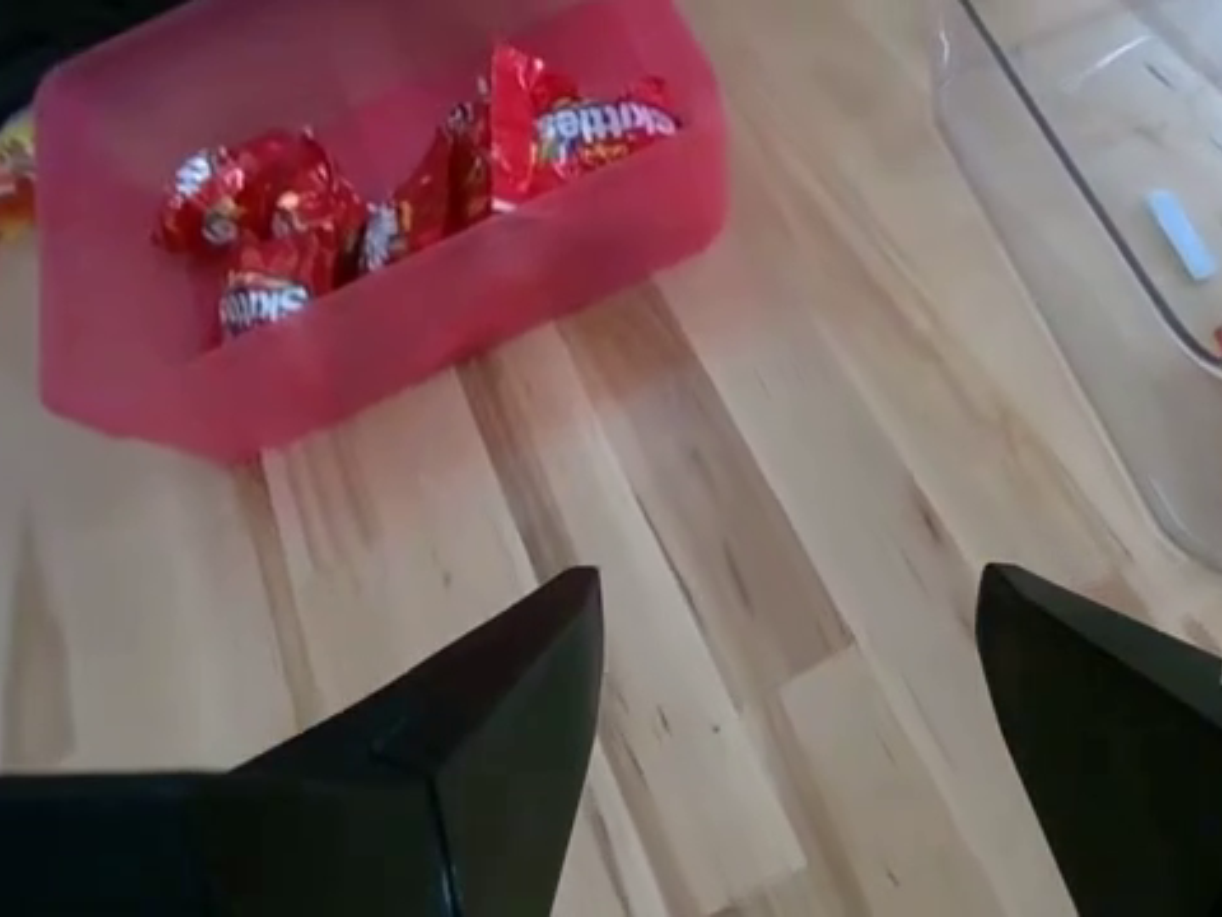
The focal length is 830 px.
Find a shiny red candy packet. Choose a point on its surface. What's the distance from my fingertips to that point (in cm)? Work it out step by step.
Where the fingertips would meet: at (806, 599), depth ≈ 10.9 cm
Shiny red candy packet: at (283, 268), depth ≈ 33.2 cm
Forward = object depth − fingertip depth = 33.2 − 10.9 = 22.3 cm
Right of the fingertips ≈ -19.0 cm
Down from the fingertips ≈ -9.5 cm
Total distance = √(forward² + right² + down²) = √(22.3² + (-19.0)² + (-9.5)²) = 30.8 cm
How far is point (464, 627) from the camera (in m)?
0.291
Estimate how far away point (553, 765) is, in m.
0.081
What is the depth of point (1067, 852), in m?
0.084
